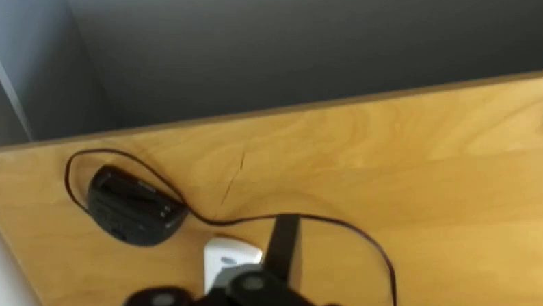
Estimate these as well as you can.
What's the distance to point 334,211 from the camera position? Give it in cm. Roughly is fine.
I'd estimate 52 centimeters.
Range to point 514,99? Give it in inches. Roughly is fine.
The depth is 16 inches.
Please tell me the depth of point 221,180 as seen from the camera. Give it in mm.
I'd estimate 538 millimeters.
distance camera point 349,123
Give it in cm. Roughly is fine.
The camera is 47 centimeters from point 349,123.
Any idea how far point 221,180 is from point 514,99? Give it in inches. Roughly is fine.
Around 12 inches.
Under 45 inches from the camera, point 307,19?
Yes.
